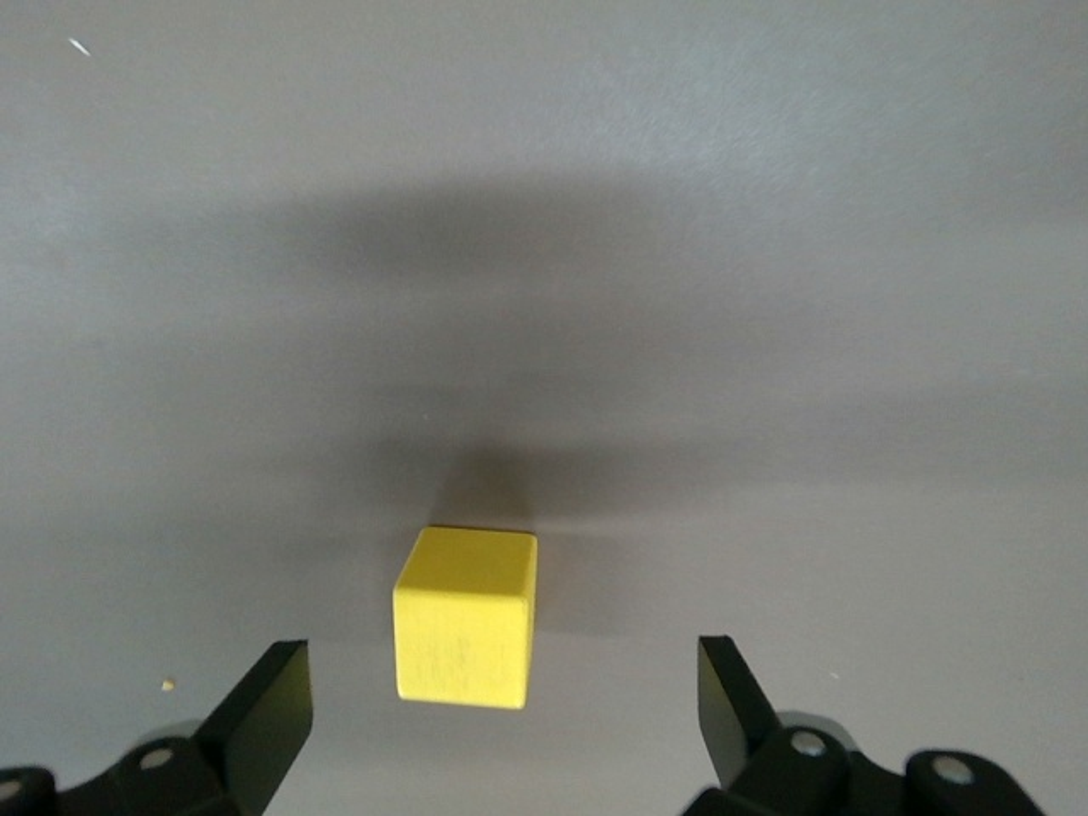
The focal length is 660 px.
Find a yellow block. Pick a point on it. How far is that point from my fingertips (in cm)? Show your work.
Where the fingertips would meet: at (504, 650), depth ≈ 16.4 cm
Yellow block: at (466, 587), depth ≈ 24.0 cm
Ahead = object depth − fingertip depth = 24.0 − 16.4 = 7.6 cm
Right of the fingertips ≈ -1.9 cm
Down from the fingertips ≈ 0.5 cm
Distance = √(ahead² + right² + down²) = √(7.6² + (-1.9)² + 0.5²) = 7.8 cm
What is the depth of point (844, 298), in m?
0.24
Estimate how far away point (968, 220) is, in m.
0.23
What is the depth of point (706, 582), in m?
0.28
